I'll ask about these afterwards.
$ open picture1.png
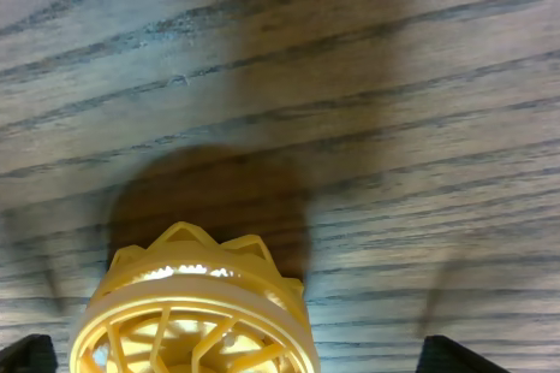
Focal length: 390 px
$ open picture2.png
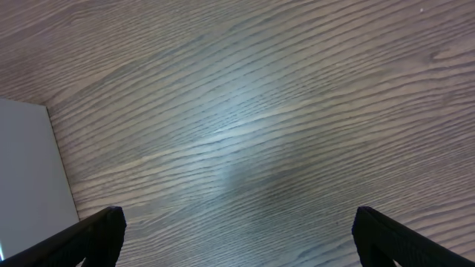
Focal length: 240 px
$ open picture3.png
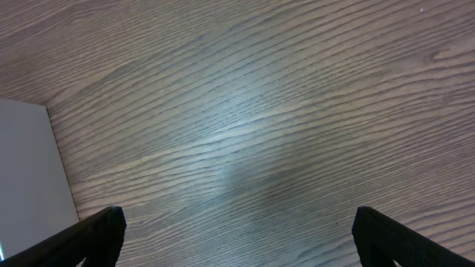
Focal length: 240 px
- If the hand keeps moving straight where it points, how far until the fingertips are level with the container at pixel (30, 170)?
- 14.2 centimeters
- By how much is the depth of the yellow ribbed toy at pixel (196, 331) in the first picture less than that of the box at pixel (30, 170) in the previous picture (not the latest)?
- 18.5 centimeters
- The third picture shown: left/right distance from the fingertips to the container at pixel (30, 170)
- Left 22.1 centimeters
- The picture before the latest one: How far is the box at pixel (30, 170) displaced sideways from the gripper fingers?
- Left 22.1 centimeters
